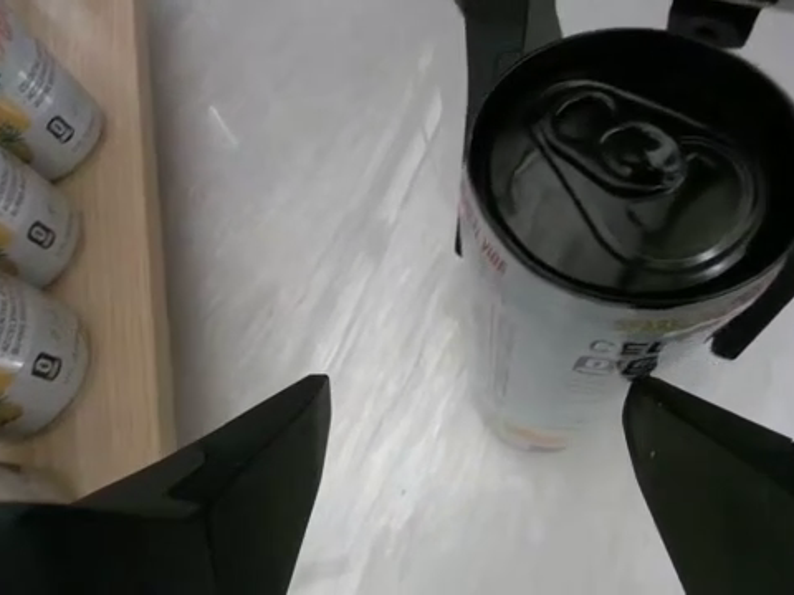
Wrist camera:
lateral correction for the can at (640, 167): right
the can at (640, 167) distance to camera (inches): 4
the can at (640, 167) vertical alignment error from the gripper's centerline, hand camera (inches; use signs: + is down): -2
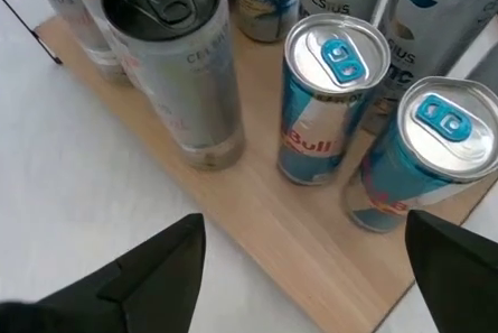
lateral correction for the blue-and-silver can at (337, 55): right
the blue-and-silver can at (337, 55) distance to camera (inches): 7
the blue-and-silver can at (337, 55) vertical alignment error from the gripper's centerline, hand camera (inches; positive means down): -2
